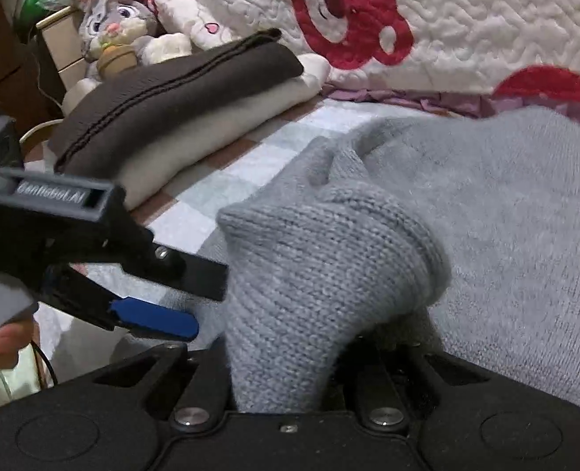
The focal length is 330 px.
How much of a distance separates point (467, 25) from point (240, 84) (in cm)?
29.0

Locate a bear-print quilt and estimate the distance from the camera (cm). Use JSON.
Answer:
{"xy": [448, 7], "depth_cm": 28.7}

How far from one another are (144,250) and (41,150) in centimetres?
61.6

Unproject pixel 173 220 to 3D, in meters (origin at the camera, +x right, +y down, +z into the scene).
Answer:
(-0.122, -0.016, 0.328)

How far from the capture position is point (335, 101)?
47.2cm

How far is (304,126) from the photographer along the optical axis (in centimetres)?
42.3

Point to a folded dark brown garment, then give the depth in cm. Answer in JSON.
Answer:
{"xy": [169, 87], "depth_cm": 33.6}

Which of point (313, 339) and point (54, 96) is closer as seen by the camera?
point (313, 339)

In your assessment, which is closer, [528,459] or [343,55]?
[528,459]

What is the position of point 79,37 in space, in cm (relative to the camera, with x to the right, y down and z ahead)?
(-56.4, -53.9, 62.5)

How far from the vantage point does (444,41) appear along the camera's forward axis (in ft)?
1.055

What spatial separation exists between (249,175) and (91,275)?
0.672ft

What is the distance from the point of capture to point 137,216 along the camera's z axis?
350 millimetres

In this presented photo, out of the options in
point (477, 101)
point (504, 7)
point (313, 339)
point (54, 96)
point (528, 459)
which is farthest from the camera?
point (54, 96)

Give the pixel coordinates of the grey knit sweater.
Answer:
(492,250)

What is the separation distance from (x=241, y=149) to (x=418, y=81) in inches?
10.13

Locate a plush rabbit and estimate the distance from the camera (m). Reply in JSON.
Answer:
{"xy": [116, 29], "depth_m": 0.564}

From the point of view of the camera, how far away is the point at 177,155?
0.360 m

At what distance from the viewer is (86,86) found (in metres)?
0.542

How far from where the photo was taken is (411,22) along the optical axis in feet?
1.098

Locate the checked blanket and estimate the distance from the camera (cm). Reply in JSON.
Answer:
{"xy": [249, 148], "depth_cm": 40.6}

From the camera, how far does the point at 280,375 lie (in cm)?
6.8
